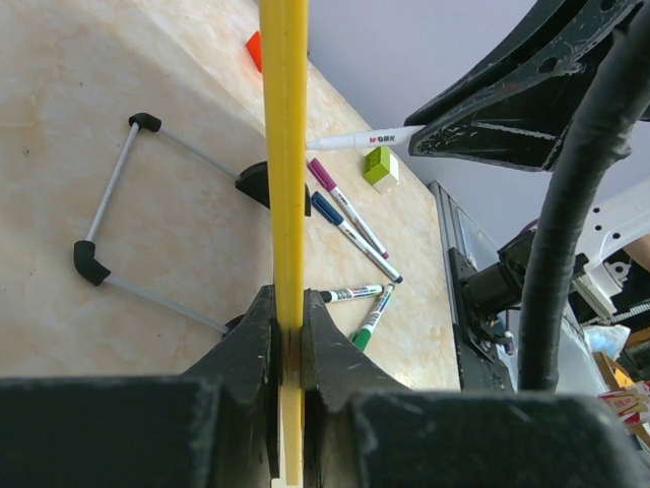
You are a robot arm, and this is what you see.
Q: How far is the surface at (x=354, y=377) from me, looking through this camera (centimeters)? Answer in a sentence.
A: It's 8.2 cm away.
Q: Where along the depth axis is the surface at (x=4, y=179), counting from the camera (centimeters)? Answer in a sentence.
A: It's about 21.8 cm away.
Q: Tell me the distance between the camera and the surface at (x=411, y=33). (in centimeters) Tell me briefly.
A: 73.3 cm.
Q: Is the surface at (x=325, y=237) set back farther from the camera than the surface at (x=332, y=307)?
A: Yes
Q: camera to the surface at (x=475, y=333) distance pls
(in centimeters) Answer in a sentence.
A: The depth is 58.3 cm.
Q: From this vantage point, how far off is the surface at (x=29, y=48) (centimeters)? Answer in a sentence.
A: I'd say 27.9 cm.
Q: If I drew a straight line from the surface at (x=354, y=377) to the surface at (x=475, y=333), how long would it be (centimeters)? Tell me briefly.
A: Straight line: 54.3 cm.
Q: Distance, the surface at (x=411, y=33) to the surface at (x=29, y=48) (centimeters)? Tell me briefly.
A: Just about 60.7 cm.
